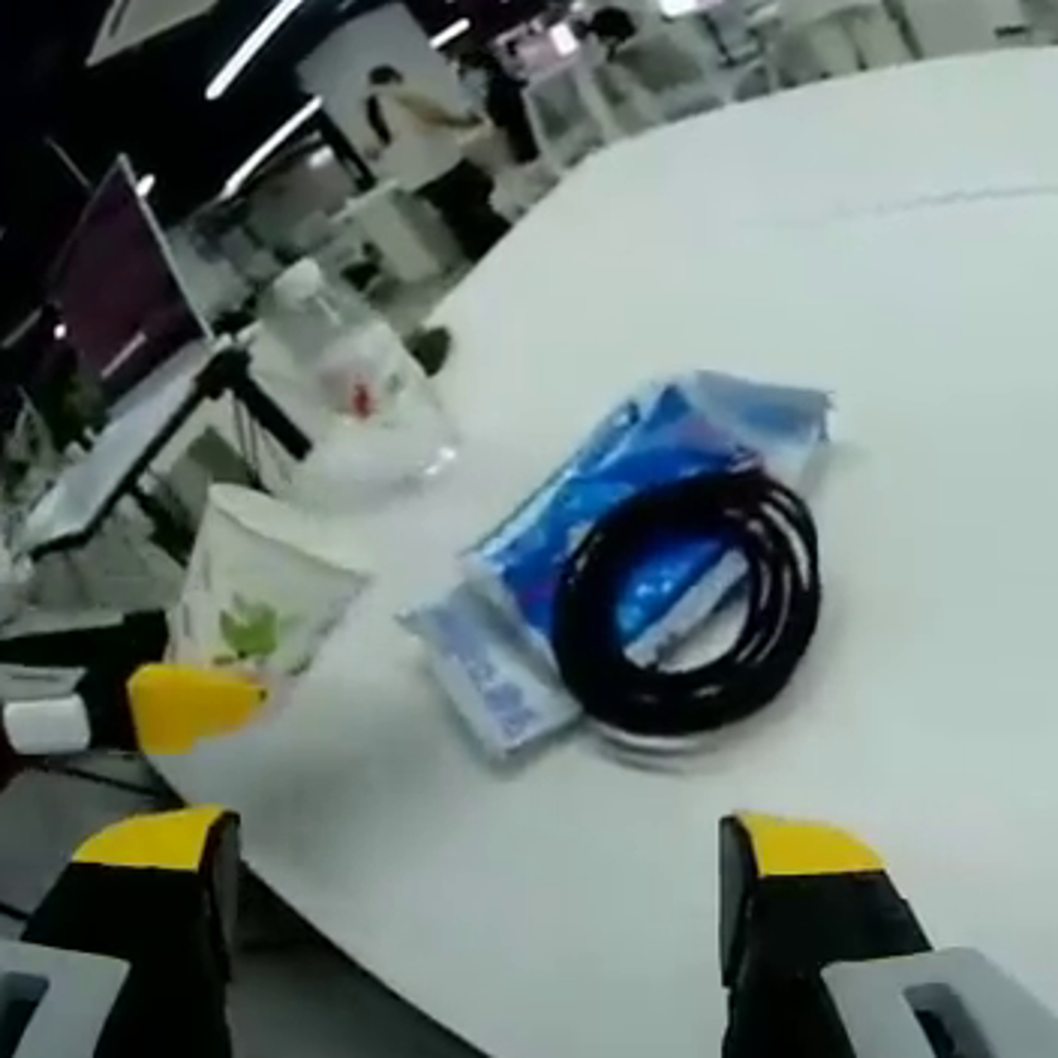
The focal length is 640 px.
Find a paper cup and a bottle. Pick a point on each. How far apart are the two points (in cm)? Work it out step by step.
Paper cup: pixel (269, 578), depth ≈ 21.5 cm
Bottle: pixel (389, 443), depth ≈ 45.0 cm
Offset in the image plane ≈ 7.6 cm
Depth offset = 45.0 - 21.5 = 23.5 cm
Straight-line distance = sqrt(offset in the image plane^2 + depth offset^2) = sqrt(7.6^2 + 23.5^2) = 24.7 cm
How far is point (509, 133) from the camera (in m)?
2.570
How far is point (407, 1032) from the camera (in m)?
0.180
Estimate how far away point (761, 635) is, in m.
0.206
